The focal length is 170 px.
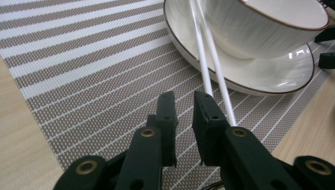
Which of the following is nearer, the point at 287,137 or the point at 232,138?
the point at 232,138

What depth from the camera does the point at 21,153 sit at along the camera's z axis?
0.359 feet

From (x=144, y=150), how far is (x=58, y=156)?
86 millimetres

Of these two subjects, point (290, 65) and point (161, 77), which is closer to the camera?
point (161, 77)

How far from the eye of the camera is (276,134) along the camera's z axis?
166 millimetres

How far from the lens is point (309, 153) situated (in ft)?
0.54

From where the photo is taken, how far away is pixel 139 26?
7.85 inches

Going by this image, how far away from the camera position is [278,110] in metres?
0.18

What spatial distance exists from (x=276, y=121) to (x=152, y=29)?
0.17m

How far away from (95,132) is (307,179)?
12.2 cm

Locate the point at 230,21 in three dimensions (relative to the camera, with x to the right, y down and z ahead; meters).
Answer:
(0.053, -0.062, 0.146)

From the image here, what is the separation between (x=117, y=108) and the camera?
141 mm

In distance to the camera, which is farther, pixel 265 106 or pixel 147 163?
pixel 265 106

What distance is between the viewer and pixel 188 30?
20.6 cm

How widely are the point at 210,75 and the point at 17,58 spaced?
0.539 ft

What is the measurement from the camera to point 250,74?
192 mm

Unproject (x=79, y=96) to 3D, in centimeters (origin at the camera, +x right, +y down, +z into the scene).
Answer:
(-7.2, 0.1, 13.8)

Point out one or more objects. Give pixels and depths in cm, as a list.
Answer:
- plate (277, 79): 19.2 cm
